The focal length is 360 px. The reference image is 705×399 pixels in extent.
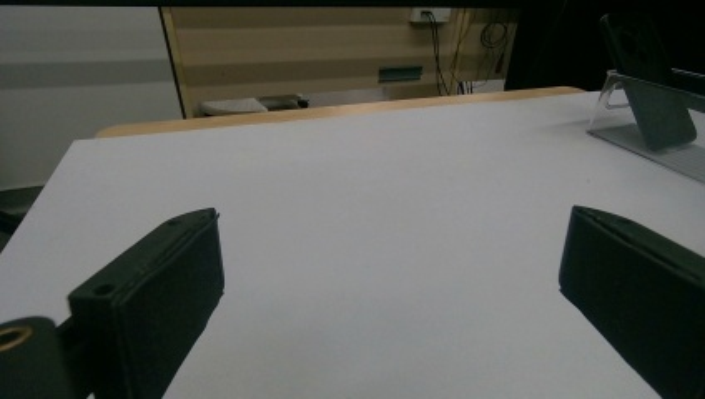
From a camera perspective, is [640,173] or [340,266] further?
[640,173]

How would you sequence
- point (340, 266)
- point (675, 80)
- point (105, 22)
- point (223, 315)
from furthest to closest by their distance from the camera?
point (105, 22)
point (675, 80)
point (340, 266)
point (223, 315)

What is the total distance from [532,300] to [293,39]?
1.382m

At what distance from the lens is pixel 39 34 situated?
3.538 feet

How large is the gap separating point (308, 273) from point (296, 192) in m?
0.096

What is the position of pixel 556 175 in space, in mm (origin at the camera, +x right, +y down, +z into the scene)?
(194, -23, 344)

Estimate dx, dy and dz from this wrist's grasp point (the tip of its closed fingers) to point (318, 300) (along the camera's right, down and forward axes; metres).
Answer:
(-0.030, 0.050, 0.094)

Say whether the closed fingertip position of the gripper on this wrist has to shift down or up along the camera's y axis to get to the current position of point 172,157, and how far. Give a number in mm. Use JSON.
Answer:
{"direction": "up", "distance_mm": 49}

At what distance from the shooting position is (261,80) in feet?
4.657

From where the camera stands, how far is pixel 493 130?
0.434m

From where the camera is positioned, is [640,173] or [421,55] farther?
[421,55]

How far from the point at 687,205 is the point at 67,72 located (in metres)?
1.526

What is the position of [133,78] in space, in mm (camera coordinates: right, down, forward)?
(-751, -413, 1227)

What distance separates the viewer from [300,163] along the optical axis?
0.347m

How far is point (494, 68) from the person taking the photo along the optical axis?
174.8 cm

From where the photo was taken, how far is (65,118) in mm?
1211

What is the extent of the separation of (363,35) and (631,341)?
60.97 inches

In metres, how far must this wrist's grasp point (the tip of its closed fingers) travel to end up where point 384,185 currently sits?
0.206

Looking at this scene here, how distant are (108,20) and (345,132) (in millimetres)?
1142

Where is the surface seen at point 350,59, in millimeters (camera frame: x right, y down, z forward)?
(-14, -583, 1495)

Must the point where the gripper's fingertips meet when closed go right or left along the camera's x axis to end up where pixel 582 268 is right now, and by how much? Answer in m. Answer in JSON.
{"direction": "right", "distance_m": 0.047}

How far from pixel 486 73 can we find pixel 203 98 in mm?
1294

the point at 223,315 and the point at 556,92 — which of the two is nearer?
the point at 223,315

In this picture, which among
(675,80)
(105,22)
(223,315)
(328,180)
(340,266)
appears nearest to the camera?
(223,315)

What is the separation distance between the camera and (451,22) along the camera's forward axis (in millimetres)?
1550

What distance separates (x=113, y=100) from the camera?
1238 millimetres

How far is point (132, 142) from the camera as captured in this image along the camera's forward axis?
37.2cm
